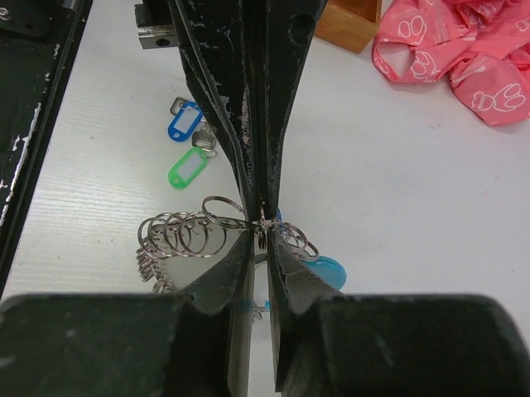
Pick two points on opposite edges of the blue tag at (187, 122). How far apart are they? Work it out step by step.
Actual size ≈ 2.3 cm
Endpoints: (175, 115), (195, 128)
Size in the image = sqrt((195 - 175)^2 + (128 - 115)^2) = 24 px
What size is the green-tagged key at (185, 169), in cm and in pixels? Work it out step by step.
Actual size ≈ 4.6 cm
Endpoints: (171, 184), (204, 152)
Size in the image = sqrt((204 - 171)^2 + (184 - 152)^2) = 46 px
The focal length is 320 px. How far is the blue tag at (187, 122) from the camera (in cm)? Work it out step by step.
Depth = focal length * actual size / size in the image = 320 * 2.3 / 24 = 30.7 cm
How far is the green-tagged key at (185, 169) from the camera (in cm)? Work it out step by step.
Depth = focal length * actual size / size in the image = 320 * 4.6 / 46 = 32.0 cm
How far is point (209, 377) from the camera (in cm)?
5.4
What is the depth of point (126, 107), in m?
0.320
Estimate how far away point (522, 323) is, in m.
0.388
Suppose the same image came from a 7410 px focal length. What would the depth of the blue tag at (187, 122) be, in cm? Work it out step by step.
Depth = focal length * actual size / size in the image = 7410 * 2.3 / 24 = 710.1 cm
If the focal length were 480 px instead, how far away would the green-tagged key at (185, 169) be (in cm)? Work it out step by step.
Depth = focal length * actual size / size in the image = 480 * 4.6 / 46 = 48.0 cm
